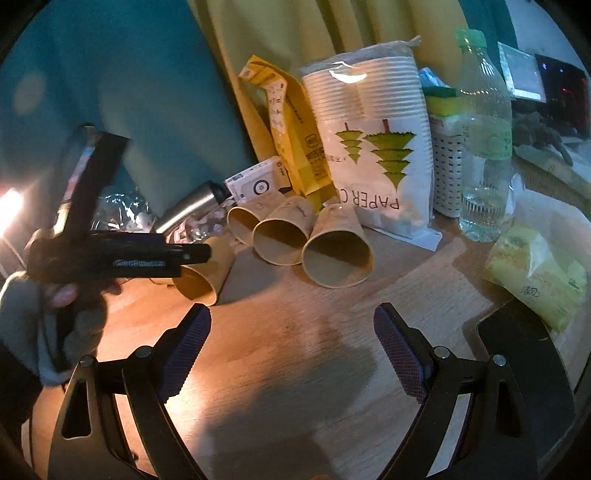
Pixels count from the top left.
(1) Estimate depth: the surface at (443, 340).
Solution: In camera coordinates, the surface at (443, 340) has a depth of 15.0 centimetres.
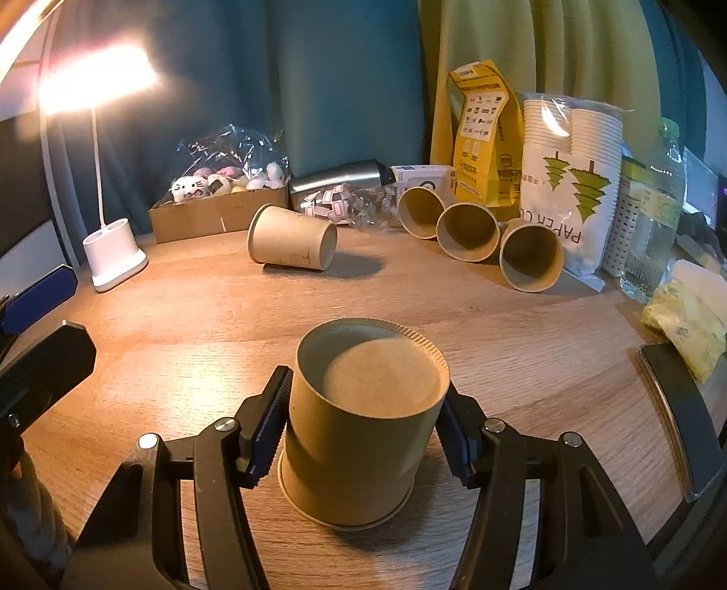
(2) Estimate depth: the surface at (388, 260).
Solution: In camera coordinates, the surface at (388, 260) has a depth of 32.0 centimetres.
